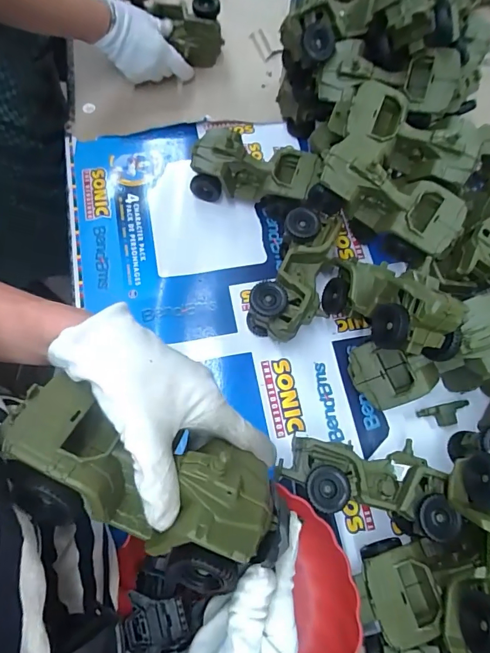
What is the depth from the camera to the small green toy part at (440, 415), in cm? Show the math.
Edge pixels: (416, 415), (469, 403)
Real size across the line of sight ≈ 6.7 cm
Apparent size = √((469 - 416)² + (415 - 403)²) = 54 px
Focal length ≈ 420 px
Distance = focal length · real size / apparent size = 420 · 6.7 / 54 = 52.1 cm
